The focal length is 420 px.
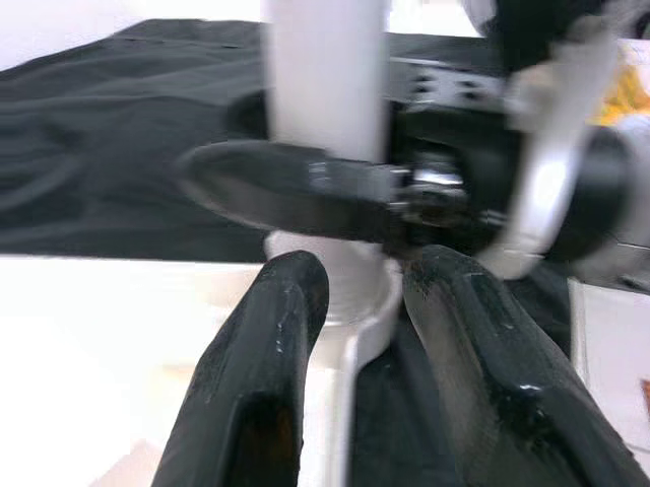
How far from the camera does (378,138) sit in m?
0.129

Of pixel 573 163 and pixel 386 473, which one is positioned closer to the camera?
pixel 573 163

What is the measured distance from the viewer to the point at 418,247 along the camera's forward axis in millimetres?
126

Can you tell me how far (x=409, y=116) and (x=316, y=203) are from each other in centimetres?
4.3

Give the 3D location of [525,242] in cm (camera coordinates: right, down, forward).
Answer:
(5.4, 0.0, 11.3)

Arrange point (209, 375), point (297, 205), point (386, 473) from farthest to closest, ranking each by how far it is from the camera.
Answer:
1. point (386, 473)
2. point (297, 205)
3. point (209, 375)

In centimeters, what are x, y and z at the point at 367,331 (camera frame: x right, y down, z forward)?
(1.7, 4.2, 19.6)

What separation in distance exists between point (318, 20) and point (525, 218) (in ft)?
0.253

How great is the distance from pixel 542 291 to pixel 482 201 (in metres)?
0.160

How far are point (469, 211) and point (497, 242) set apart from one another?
1.2 cm

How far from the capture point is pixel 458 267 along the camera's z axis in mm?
79

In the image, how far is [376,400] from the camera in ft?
0.636

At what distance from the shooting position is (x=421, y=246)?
4.96 inches

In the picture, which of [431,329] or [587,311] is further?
[587,311]

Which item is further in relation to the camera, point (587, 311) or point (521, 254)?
point (587, 311)

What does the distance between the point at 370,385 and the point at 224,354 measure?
0.150 metres

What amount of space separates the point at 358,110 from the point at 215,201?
4.9cm

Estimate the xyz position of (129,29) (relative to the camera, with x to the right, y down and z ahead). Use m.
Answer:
(-0.276, -0.293, 0.565)

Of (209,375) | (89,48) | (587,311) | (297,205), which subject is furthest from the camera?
(89,48)

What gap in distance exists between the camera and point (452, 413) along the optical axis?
7.3cm

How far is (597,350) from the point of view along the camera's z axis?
219 mm

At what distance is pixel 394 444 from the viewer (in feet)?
0.589

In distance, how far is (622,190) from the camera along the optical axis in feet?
0.362
